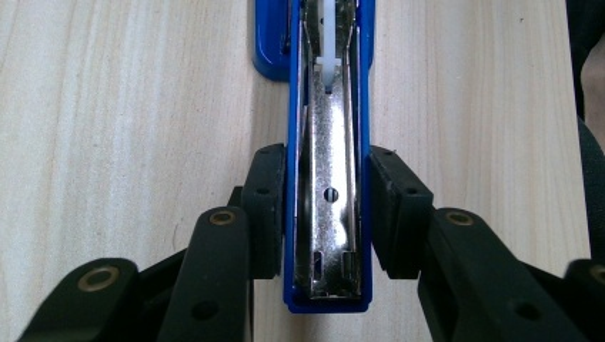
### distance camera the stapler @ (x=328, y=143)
It's about 8.8 centimetres away.

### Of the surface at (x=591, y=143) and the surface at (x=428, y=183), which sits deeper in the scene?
Looks like the surface at (x=591, y=143).

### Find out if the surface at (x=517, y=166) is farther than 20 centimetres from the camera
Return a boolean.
False

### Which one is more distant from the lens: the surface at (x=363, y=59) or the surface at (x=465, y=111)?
Farther: the surface at (x=465, y=111)

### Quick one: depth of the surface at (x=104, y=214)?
About 11.2 centimetres.

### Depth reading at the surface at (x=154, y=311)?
6.2 centimetres from the camera.

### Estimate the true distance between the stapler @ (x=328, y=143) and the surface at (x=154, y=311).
My estimate is 5.8 centimetres.

